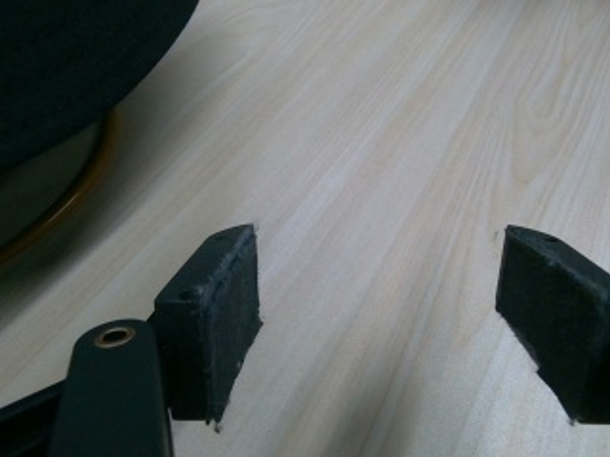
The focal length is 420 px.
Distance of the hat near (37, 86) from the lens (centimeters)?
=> Roughly 10.7 cm.
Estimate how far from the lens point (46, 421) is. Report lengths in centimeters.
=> Looks like 6.5 cm.
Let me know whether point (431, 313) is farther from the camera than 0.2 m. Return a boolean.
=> false
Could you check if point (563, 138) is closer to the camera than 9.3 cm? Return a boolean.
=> false
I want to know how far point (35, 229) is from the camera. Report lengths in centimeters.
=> That's 16.9 cm.
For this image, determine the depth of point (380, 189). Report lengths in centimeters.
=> I'd say 18.0 cm.
